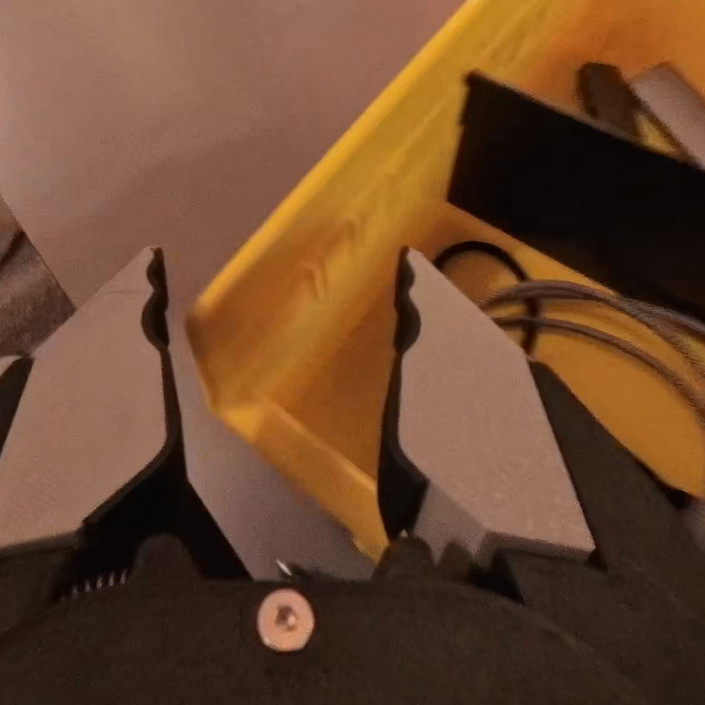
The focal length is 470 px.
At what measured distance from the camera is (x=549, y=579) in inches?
2.58

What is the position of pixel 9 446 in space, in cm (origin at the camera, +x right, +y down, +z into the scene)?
(-5.3, 1.4, 6.7)

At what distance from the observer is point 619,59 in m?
0.259

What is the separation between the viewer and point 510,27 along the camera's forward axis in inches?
7.17

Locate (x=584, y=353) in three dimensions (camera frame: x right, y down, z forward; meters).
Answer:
(0.094, -0.002, 0.220)

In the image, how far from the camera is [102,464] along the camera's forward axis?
68mm

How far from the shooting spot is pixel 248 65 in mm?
278

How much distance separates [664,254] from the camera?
0.193m

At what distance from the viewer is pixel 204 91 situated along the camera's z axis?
27.1cm

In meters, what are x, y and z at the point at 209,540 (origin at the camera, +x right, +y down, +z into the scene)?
(-0.062, 0.076, 0.200)

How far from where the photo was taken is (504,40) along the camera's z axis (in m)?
0.184

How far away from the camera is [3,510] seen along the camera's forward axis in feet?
0.198
